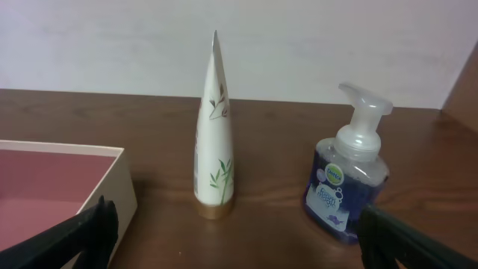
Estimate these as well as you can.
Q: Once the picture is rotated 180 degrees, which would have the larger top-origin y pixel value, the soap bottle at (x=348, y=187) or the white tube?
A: the white tube
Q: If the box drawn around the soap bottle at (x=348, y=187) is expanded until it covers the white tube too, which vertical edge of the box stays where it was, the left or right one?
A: right
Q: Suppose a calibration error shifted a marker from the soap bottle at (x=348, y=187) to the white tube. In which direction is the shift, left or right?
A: left
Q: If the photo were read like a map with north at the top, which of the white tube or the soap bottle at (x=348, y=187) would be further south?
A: the soap bottle
